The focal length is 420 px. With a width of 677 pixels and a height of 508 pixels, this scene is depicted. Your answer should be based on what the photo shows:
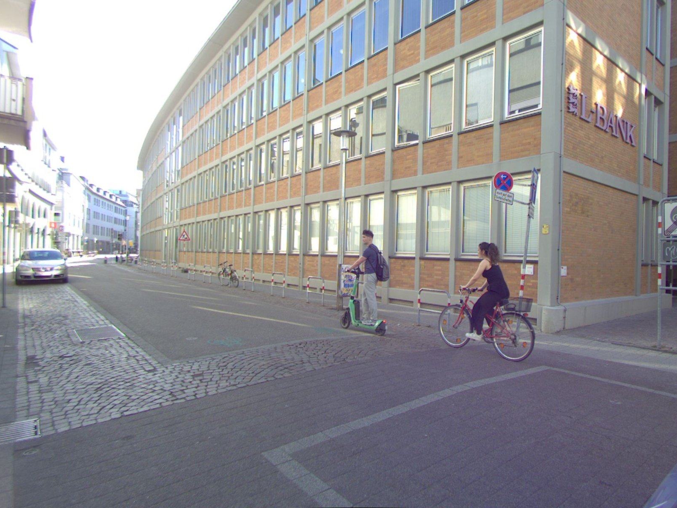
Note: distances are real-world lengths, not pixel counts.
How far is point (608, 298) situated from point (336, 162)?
9.46 meters

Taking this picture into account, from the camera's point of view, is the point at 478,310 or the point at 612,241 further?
the point at 612,241

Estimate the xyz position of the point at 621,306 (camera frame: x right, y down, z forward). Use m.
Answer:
(7.38, 1.31, 10.61)

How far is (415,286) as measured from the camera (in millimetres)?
12068

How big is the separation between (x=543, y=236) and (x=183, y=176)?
2978cm

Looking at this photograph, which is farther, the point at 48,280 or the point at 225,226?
the point at 225,226

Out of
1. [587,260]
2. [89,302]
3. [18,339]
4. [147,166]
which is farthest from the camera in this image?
[147,166]

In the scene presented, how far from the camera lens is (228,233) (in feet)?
80.1

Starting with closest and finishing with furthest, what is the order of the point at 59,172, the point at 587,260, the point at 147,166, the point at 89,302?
the point at 587,260
the point at 89,302
the point at 147,166
the point at 59,172

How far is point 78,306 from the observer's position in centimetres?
1093

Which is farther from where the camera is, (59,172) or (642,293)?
(59,172)

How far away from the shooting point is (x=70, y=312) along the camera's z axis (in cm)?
996

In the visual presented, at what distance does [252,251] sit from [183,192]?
51.4 feet

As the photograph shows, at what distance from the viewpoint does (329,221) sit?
623 inches

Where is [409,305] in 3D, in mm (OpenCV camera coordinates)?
(2093, 1454, 12203)

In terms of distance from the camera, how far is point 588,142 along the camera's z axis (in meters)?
9.92

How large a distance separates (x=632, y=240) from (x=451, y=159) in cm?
587

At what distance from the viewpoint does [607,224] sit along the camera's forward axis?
10616 millimetres

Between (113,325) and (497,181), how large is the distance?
25.6 feet

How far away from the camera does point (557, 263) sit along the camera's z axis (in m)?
8.86

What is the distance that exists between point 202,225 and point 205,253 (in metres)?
2.18

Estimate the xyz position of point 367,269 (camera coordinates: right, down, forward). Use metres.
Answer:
(0.56, 0.28, 7.91)

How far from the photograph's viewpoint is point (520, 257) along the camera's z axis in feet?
30.9
